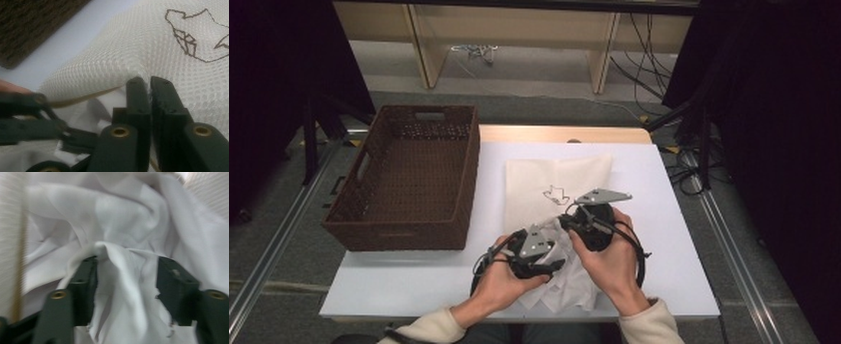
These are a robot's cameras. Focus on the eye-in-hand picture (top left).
How do pixel column 134, row 86 and pixel column 9, row 10 compare, which is closer to the camera? Answer in a sentence. Looking at pixel column 134, row 86 and pixel column 9, row 10, what sits nearer the lens is pixel column 134, row 86.
Please report the distance between the lens and pixel column 76, row 143. Answer in a sentence. From the lens, pixel column 76, row 143 is about 0.138 metres away.
Check which of pixel column 85, row 15 and pixel column 172, row 162 is farther from the camera. Answer in a sentence. Given pixel column 85, row 15 and pixel column 172, row 162, the farther one from the lens is pixel column 85, row 15.
the depth at pixel column 70, row 34? Answer in a sentence. By my estimate, pixel column 70, row 34 is 0.310 metres from the camera.
please estimate depth for pixel column 171, row 71
Answer in a sentence. Pixel column 171, row 71 is at a depth of 0.145 metres.
What's the distance between pixel column 134, row 86 and pixel column 171, row 71? Answer in a sentence. From pixel column 134, row 86 to pixel column 171, row 71 it is 0.057 metres.
how far is pixel column 85, row 15 from pixel column 76, row 143 in real life
Answer in a sentence. Pixel column 85, row 15 lies at a distance from pixel column 76, row 143 of about 0.234 metres.
